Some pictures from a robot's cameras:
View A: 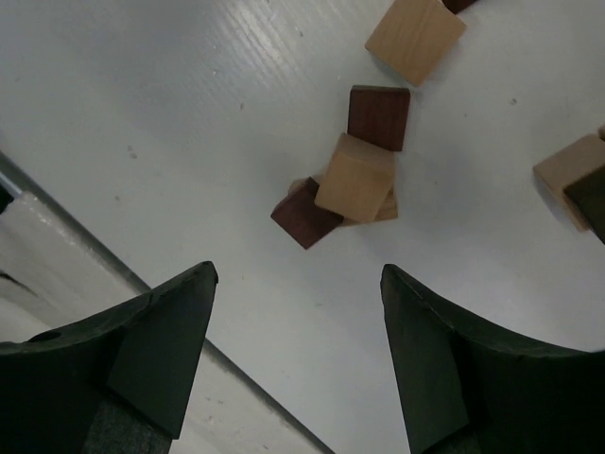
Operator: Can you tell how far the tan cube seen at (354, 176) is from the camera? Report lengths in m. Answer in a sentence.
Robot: It's roughly 0.173 metres from the lens.
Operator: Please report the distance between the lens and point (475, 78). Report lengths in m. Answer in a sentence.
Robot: It's roughly 0.181 metres from the lens.
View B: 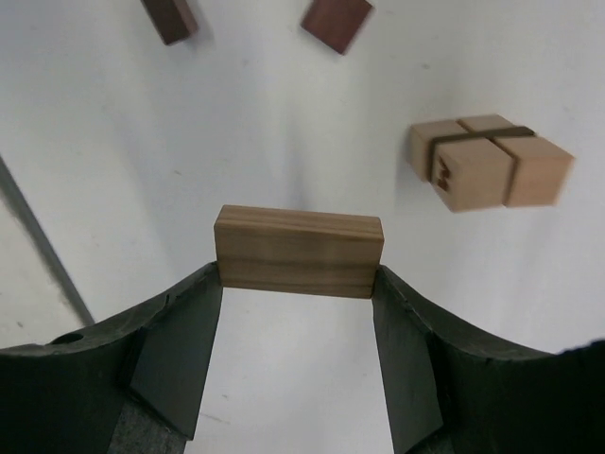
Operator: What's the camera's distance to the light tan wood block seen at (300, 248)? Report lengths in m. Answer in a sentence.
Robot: I'd say 0.131 metres.
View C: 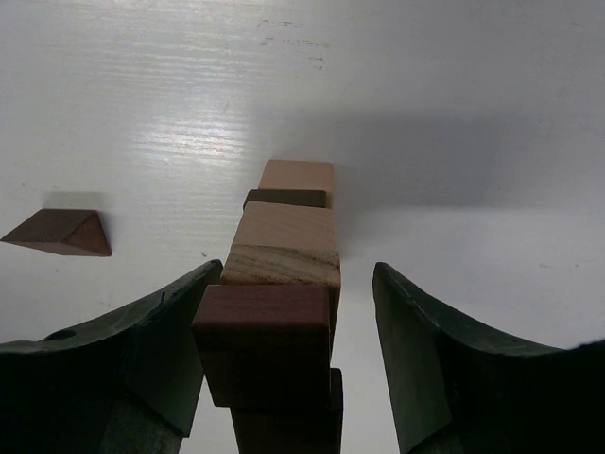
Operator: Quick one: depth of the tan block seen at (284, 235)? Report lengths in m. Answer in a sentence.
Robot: I'd estimate 0.109 metres.
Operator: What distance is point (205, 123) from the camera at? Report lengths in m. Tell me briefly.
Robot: About 0.161 metres from the camera.
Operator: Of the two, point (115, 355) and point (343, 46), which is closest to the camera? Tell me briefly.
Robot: Point (115, 355), by the look of it.
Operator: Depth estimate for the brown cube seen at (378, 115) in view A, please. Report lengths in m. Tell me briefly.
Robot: Roughly 0.186 metres from the viewpoint.
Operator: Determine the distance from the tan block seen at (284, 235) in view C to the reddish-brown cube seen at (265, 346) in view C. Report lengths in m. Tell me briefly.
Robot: Around 0.037 metres.
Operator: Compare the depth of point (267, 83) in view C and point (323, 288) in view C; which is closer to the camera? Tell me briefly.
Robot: Looks like point (323, 288) in view C.
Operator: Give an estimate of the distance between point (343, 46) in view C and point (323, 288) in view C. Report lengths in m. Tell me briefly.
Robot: 0.101 metres
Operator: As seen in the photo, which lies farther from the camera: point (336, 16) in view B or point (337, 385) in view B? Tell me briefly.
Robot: Looks like point (337, 385) in view B.
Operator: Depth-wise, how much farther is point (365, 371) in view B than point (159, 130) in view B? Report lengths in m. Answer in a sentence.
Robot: That's about 0.169 metres.
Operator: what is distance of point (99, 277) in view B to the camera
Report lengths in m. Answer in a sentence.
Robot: It's roughly 0.301 metres from the lens.
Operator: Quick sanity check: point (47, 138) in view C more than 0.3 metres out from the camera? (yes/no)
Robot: no
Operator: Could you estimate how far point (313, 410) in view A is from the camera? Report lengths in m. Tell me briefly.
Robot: 0.345 metres or so.
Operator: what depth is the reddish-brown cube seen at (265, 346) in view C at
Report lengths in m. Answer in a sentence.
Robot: It's about 0.080 metres away.
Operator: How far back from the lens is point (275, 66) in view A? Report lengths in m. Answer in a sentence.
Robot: I'd estimate 0.195 metres.
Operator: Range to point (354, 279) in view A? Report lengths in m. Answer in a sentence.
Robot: It's 0.258 metres away.
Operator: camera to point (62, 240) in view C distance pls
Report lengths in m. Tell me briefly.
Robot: Roughly 0.165 metres from the viewpoint.
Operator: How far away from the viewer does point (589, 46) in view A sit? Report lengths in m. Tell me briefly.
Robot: Roughly 0.166 metres from the viewpoint.
